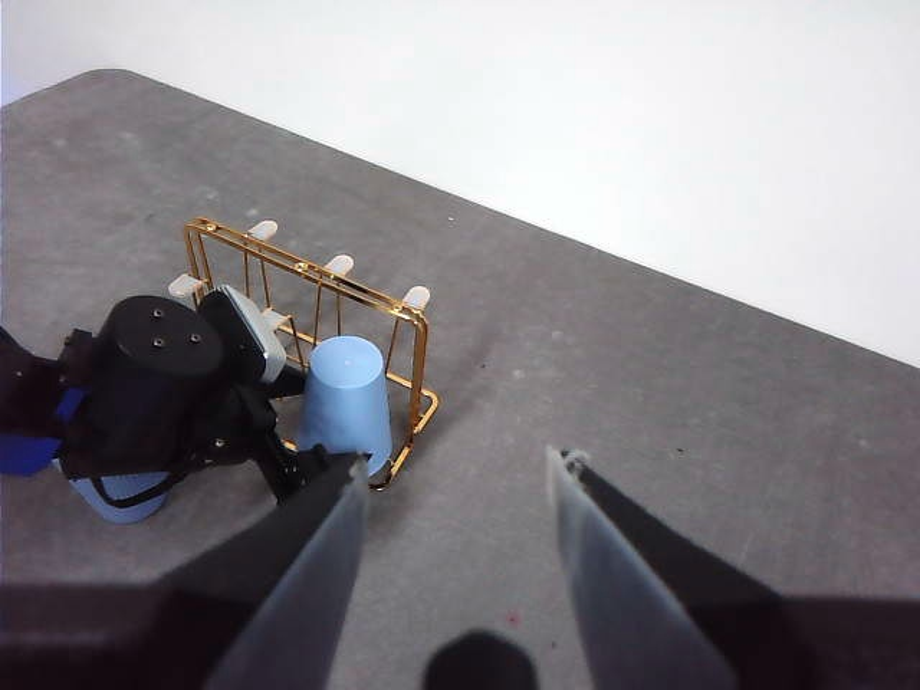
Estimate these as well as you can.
> What is the depth gap between the gripper fingertips and the pale blue cup at [347, 408], along the approach direction only?
Approximately 12.8 inches.
> How much left-right adjustment before the fingers are lined up with the pale blue cup at [347, 408]?
Should be 3.7 inches to the left.
